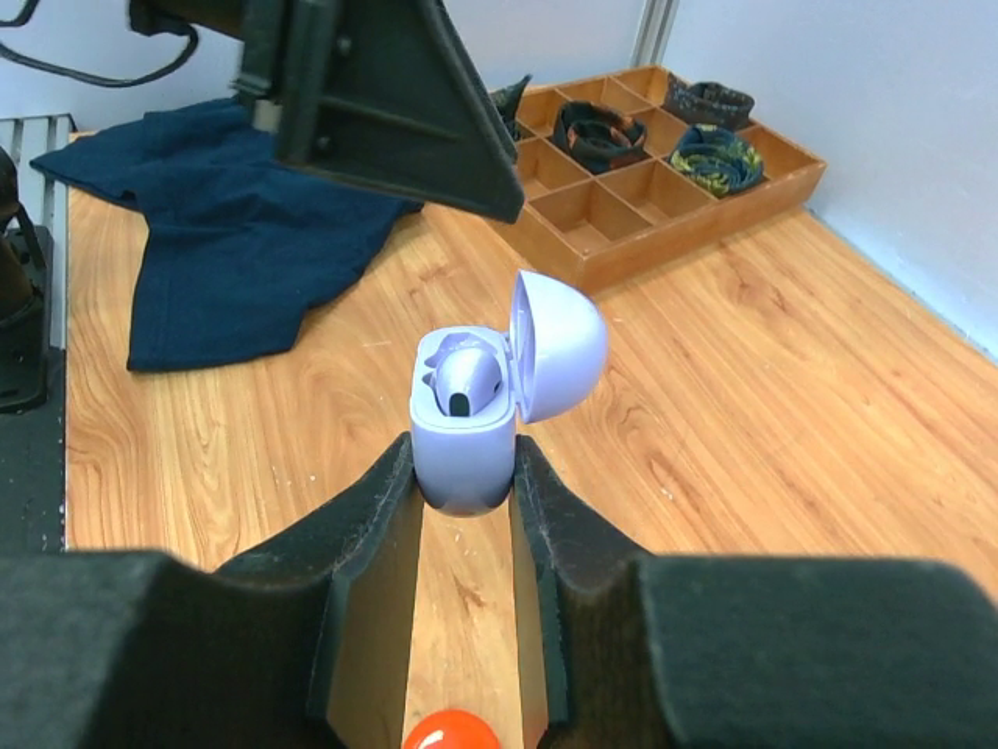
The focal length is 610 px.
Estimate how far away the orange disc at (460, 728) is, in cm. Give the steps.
Actual size ≈ 3.5 cm
Edge pixels: (415, 728), (490, 728)
Size in the image = 490 - 415 = 75 px
Distance from the camera = focal length * actual size / size in the image = 610 * 3.5 / 75 = 28.5 cm
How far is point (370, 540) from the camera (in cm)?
8.5
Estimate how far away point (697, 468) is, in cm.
41.8
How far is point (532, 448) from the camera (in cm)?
13.3
